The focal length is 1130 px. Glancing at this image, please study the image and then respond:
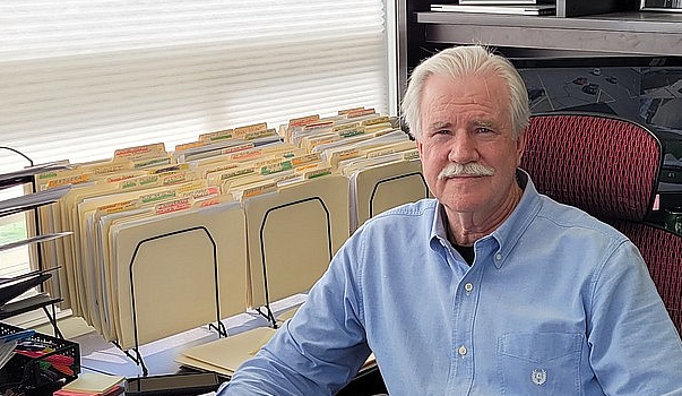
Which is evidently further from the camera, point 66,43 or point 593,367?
point 66,43

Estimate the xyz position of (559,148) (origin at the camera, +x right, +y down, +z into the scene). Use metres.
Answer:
(0.39, -0.09, 2.07)

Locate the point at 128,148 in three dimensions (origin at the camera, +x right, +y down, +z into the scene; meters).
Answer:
(-0.49, -0.11, 2.60)

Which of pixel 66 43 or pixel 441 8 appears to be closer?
pixel 66 43

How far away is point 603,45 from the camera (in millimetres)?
2921

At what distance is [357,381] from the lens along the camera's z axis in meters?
2.14

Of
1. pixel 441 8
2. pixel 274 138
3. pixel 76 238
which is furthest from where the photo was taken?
pixel 441 8

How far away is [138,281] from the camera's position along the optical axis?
2.18 metres

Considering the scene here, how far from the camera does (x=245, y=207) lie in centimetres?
237

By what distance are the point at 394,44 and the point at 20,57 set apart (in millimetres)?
1296

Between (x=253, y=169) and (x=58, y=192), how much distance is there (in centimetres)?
50

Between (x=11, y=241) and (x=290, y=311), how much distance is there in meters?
0.64

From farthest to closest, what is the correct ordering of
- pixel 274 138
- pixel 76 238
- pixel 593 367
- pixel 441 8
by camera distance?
pixel 441 8, pixel 274 138, pixel 76 238, pixel 593 367

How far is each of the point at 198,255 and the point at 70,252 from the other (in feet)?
0.84

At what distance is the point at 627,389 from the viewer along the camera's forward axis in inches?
69.5

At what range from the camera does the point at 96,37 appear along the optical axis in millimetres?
2634

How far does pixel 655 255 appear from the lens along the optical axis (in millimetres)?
2076

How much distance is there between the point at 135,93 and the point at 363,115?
2.09ft

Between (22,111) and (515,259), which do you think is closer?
(515,259)

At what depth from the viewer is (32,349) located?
82.5 inches

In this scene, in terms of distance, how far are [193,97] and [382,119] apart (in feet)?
1.63

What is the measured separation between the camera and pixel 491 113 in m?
1.91

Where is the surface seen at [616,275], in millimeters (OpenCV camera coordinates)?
(434, 122, 1810)
